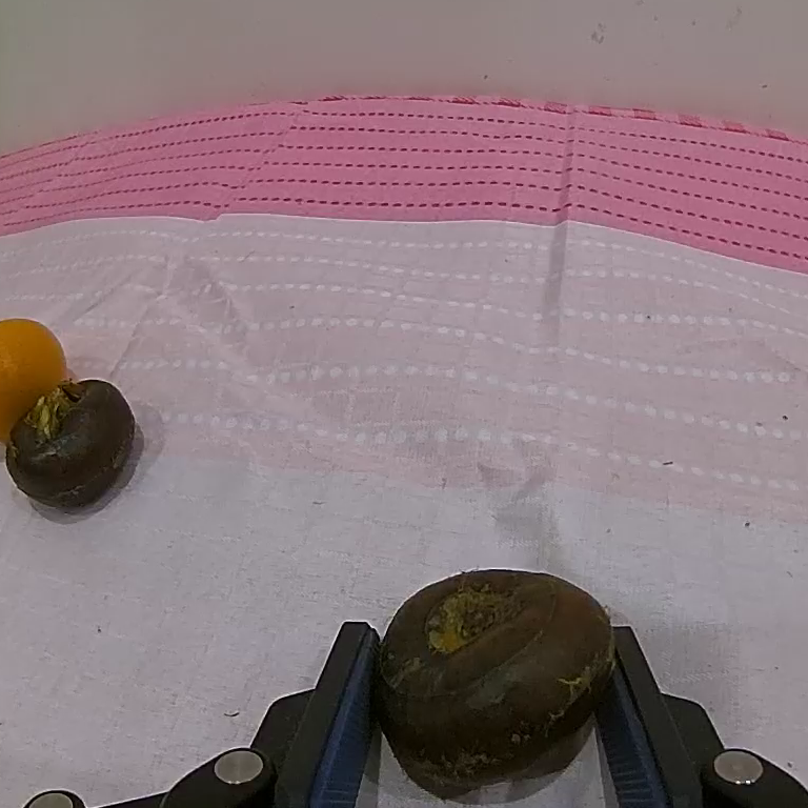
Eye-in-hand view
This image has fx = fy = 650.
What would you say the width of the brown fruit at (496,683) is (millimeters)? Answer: 36 mm
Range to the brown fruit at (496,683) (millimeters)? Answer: 94 mm
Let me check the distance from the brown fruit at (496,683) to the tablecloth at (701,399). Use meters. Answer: 0.11 m
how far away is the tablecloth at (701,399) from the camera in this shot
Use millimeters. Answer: 173 mm
